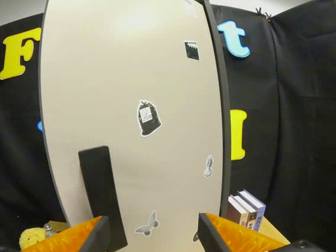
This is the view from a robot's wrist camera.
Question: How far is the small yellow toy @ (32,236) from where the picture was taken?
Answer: Maybe 19.4in.

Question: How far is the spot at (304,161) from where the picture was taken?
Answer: Maybe 32.7in.

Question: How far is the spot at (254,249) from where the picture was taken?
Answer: Maybe 3.1in.

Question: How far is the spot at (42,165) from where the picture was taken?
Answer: Maybe 30.4in.

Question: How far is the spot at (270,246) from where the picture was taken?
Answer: Maybe 3.1in.

